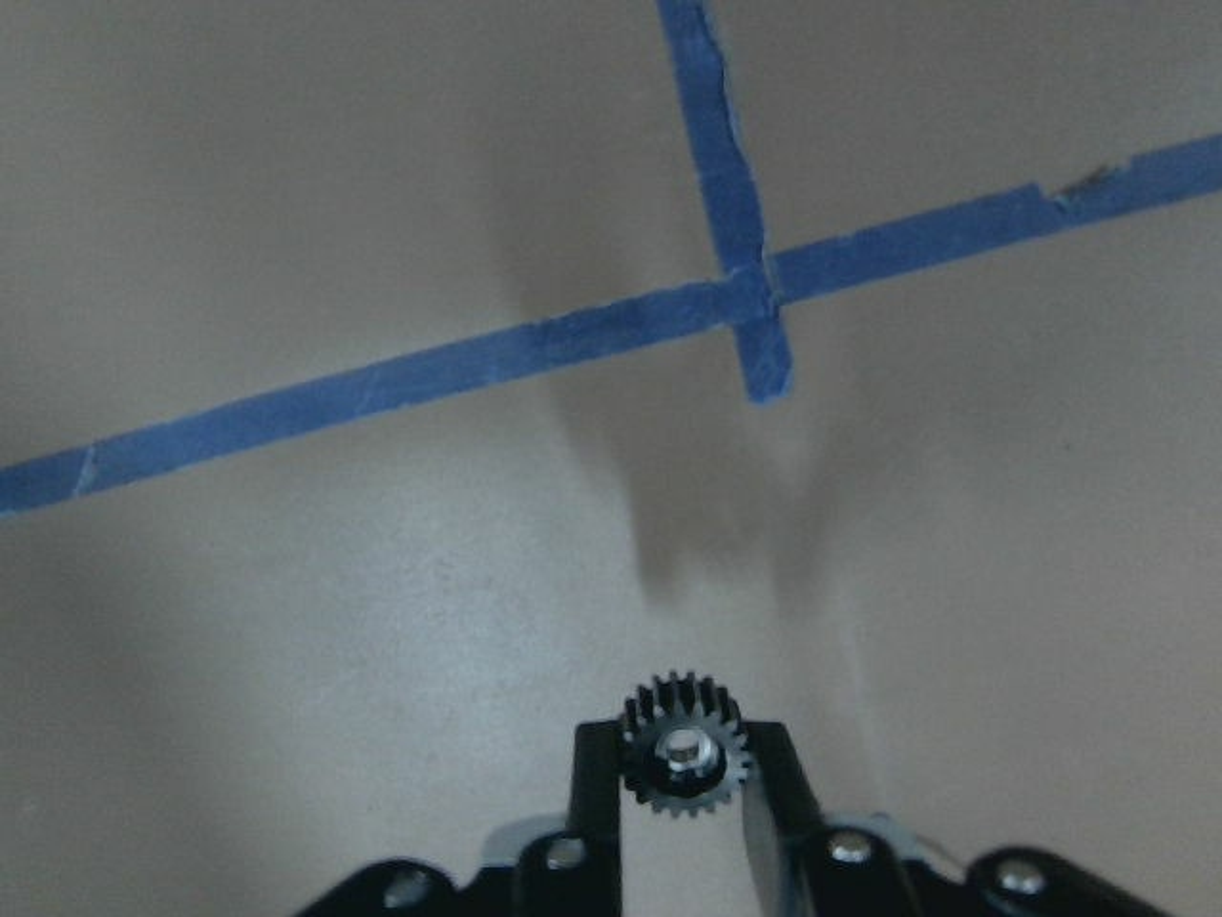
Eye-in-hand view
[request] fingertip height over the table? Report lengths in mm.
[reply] 34 mm
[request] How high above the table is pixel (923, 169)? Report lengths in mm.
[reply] 0 mm
